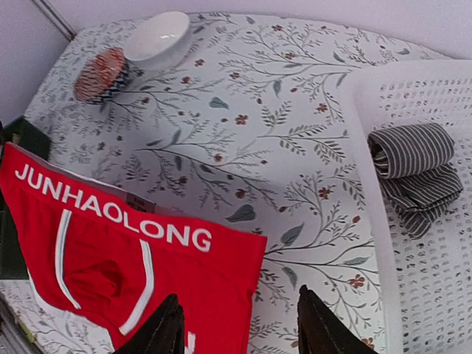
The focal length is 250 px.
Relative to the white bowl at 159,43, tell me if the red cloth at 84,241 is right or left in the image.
left

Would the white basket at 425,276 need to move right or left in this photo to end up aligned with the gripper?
left

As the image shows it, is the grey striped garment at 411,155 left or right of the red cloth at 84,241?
right

